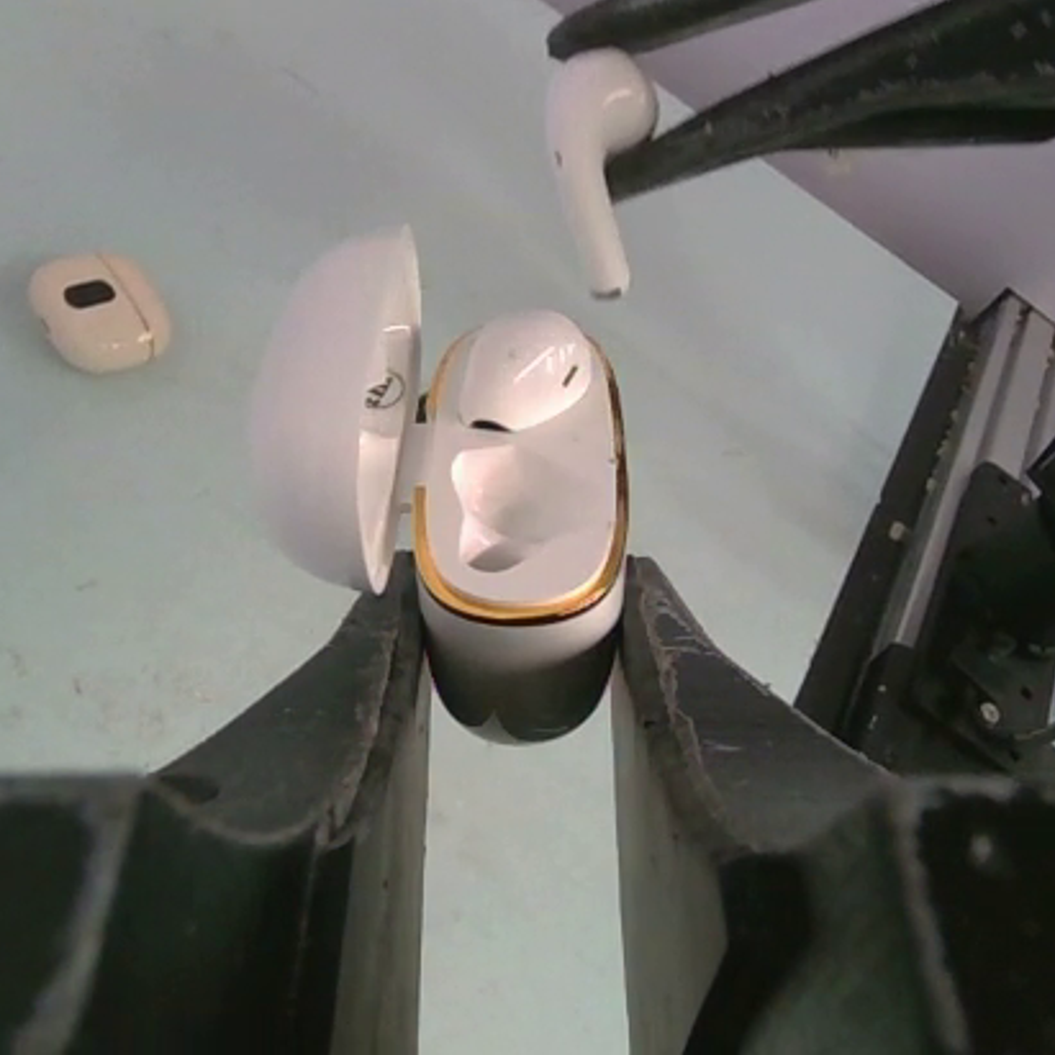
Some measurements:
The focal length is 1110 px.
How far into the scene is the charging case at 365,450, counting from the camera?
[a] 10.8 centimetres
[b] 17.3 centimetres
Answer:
[a] 10.8 centimetres
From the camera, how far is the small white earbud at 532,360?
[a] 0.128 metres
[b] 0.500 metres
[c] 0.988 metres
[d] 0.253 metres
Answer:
[a] 0.128 metres
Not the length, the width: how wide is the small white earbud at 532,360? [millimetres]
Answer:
15 millimetres
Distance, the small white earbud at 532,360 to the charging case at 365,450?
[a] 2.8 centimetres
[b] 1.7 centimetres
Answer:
[a] 2.8 centimetres
